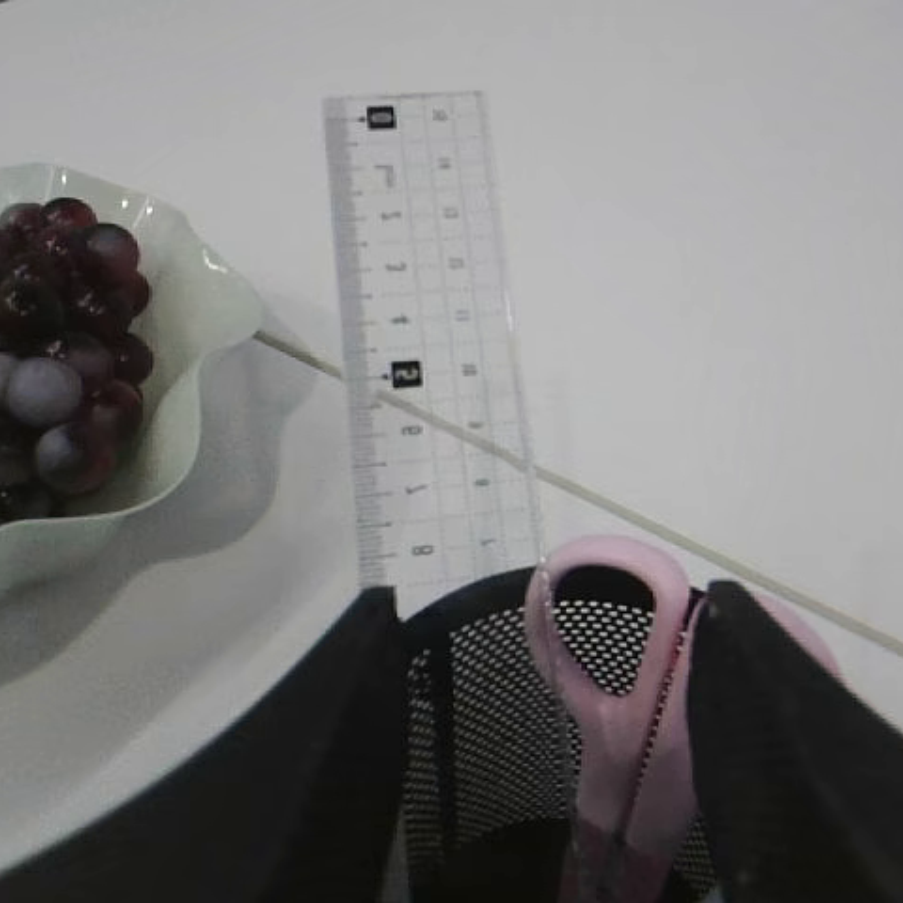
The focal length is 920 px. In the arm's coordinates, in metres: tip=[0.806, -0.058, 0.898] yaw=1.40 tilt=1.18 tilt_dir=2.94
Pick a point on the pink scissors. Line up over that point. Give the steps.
Pink scissors: pixel (608, 755)
Where the gripper would land: (505, 863)
Error right in the image ~ 0.015 m
Error up in the image ~ 0.001 m
Image right, in the arm's axes = (cos(yaw), sin(yaw)) = (cos(1.40), sin(1.40)) = (0.170, 0.985)
Image up, in the arm's axes = (-sin(yaw), cos(yaw)) = (-0.985, 0.170)
Move = error right * image right + error up * image up = 0.015 * (0.170, 0.985) + 0.001 * (-0.985, 0.170) = (0.002, 0.015) m
New position = tip + move = (0.806, -0.058) + (0.002, 0.015) = (0.808, -0.043) m
Distance to move = sqrt(0.002**2 + 0.015**2) = 0.015 m
Lined up before the move (within 0.02 m)? 0.015 < 0.02, so yes
